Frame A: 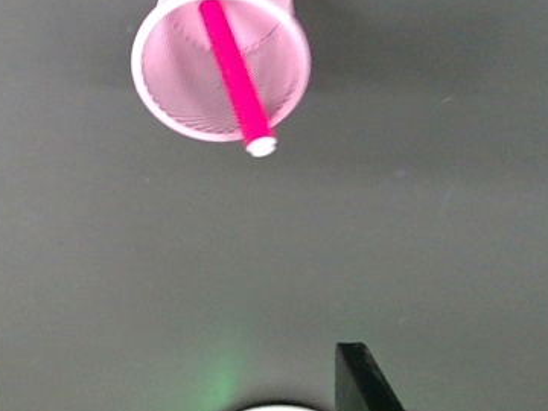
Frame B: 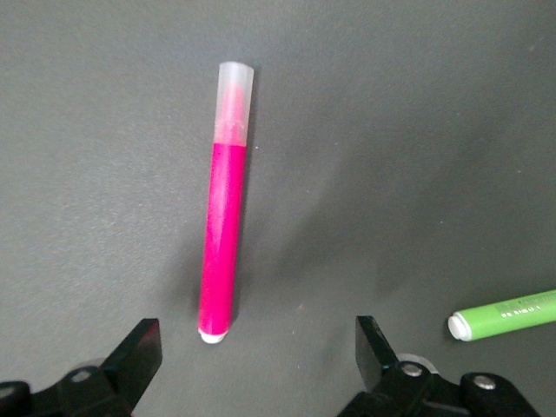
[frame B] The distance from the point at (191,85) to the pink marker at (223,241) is 76 millimetres.
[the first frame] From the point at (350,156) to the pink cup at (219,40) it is 178 millimetres.
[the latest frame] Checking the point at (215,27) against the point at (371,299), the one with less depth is the point at (215,27).
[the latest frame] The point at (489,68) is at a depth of 168 millimetres.
